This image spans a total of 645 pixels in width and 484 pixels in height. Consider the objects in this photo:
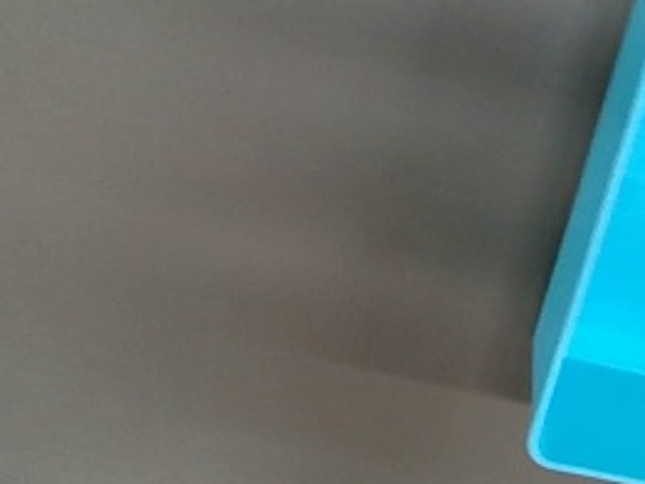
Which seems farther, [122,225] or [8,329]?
[8,329]

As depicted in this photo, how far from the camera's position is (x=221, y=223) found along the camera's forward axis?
0.55 m

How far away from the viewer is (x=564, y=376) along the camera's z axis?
0.54m

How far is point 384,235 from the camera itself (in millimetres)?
540

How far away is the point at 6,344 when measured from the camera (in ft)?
1.96

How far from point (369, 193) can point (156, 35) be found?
0.468 feet

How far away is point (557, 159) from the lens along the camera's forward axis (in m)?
0.51

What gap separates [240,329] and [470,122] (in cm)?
18.4

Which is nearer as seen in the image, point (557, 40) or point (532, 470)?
point (557, 40)

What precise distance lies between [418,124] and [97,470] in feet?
1.00

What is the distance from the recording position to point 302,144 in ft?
1.72

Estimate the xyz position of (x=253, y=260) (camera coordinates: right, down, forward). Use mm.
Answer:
(-39, 10, 556)

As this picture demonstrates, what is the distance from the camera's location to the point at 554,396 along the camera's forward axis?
1.703ft

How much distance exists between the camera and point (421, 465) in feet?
1.96

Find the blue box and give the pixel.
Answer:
[641,154]

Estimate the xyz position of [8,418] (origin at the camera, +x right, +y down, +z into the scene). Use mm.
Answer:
(-194, 109, 620)

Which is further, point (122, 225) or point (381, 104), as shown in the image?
point (122, 225)

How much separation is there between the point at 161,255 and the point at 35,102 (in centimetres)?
11.0
